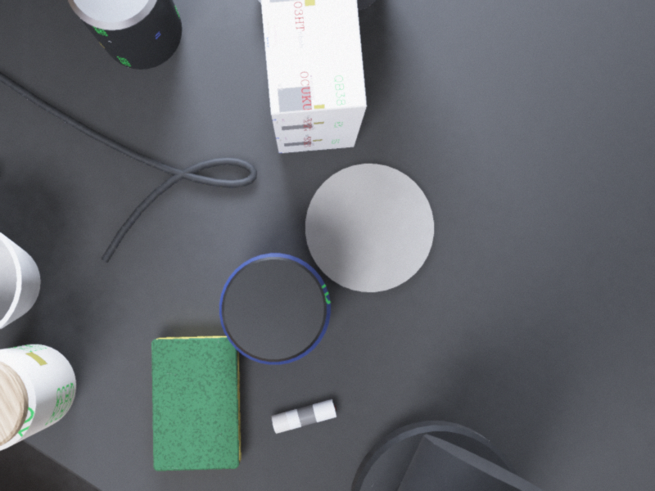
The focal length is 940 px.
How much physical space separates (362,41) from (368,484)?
0.354 m

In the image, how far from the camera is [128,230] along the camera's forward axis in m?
0.753

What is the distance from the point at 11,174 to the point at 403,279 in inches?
12.91

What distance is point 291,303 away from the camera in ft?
2.155

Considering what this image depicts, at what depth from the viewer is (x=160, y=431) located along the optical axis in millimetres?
723

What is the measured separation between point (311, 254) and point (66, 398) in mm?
220

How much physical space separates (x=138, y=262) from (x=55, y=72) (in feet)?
0.556

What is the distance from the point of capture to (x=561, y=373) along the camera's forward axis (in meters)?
0.758

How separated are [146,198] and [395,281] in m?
0.211

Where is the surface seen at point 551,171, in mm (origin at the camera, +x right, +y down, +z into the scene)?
(183, -61, 767)

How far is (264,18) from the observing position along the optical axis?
1.972 feet

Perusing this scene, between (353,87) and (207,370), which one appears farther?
(207,370)

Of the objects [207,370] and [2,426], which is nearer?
[2,426]

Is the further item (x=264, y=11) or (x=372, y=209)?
(x=372, y=209)

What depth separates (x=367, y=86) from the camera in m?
0.767

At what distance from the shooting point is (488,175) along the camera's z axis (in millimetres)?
765

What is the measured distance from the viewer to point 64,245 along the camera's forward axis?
0.755 m

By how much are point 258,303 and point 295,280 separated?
3.1cm

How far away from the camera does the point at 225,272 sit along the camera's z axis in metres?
0.756

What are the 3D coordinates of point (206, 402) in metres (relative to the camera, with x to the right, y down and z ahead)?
(-0.093, 0.121, 0.725)

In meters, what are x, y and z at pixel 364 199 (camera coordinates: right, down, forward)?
(0.030, -0.037, 0.758)
